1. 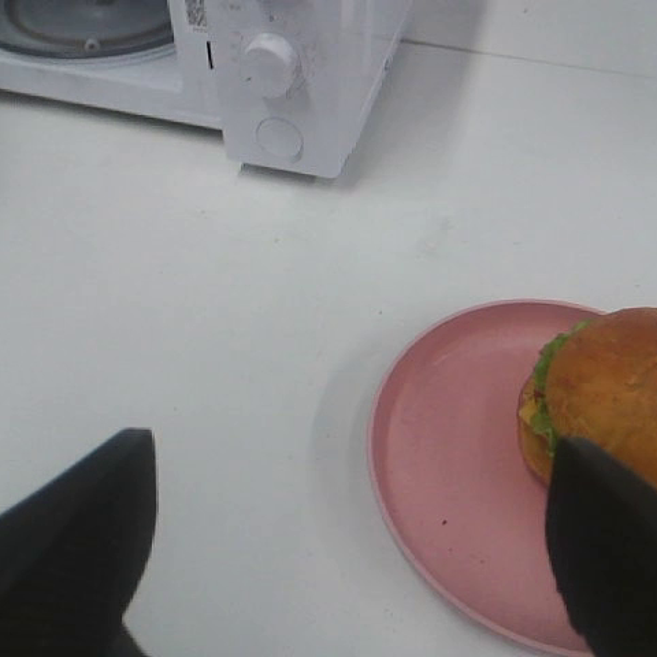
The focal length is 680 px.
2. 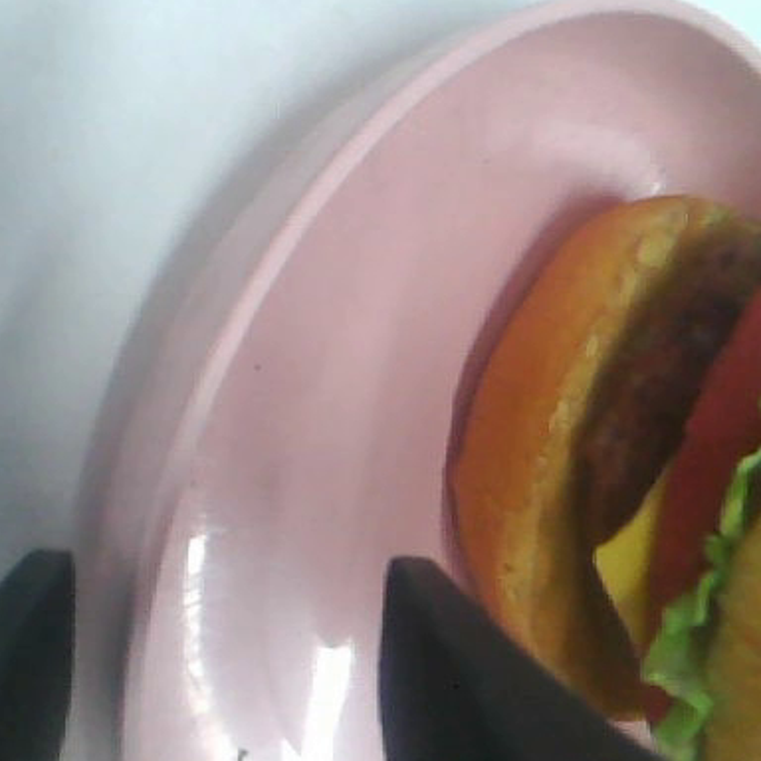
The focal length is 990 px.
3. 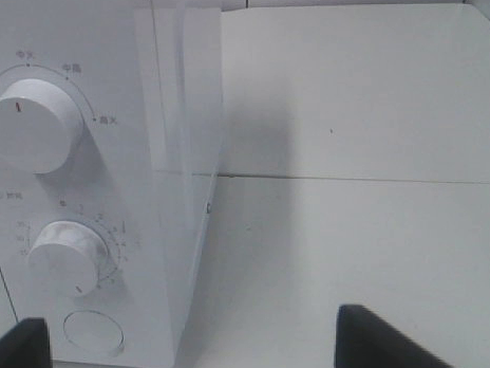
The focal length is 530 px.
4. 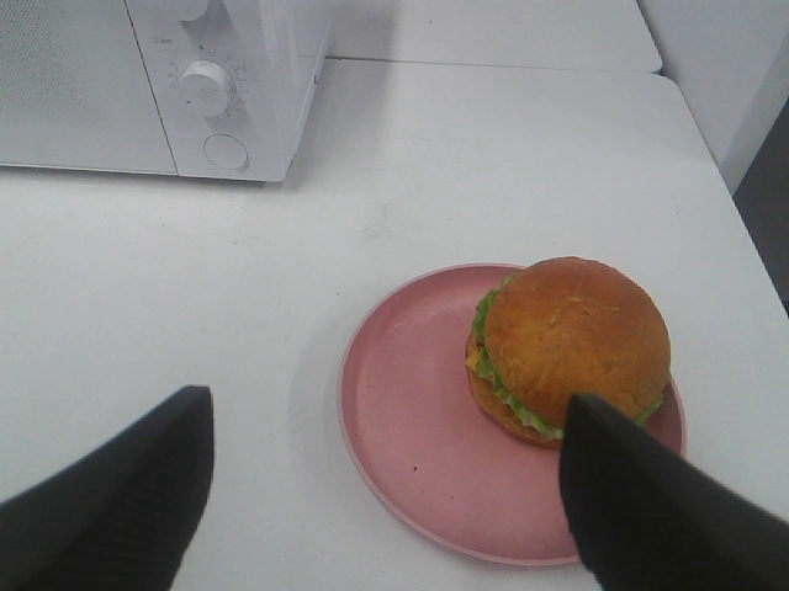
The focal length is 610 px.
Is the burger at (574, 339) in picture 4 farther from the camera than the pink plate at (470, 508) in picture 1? No.
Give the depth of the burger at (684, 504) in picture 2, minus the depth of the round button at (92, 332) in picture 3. -149mm.
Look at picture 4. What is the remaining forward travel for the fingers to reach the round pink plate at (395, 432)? Approximately 219mm.
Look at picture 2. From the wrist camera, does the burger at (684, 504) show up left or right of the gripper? Right.
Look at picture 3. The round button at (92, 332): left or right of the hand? Left.
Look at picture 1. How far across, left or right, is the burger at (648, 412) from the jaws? Right: 124mm.
